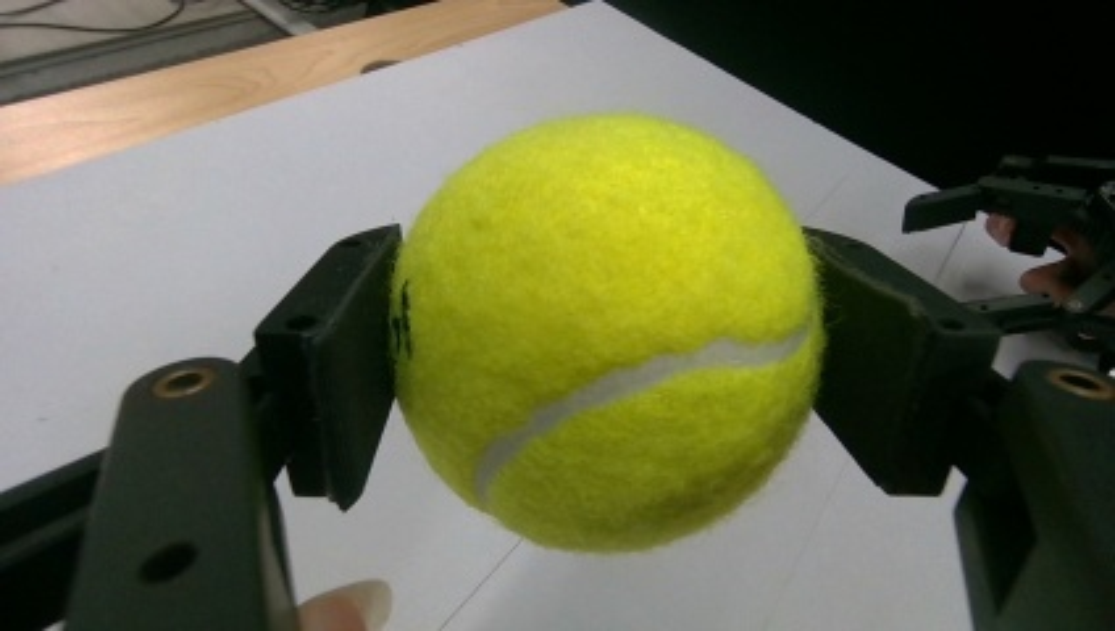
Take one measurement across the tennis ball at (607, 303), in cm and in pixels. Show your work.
True span: about 5.4 cm
Endpoints: (607, 114), (607, 550)
Span in the image = 550 - 114 = 436 px
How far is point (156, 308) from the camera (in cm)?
25.4
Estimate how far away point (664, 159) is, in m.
0.066
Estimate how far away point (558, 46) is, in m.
0.498
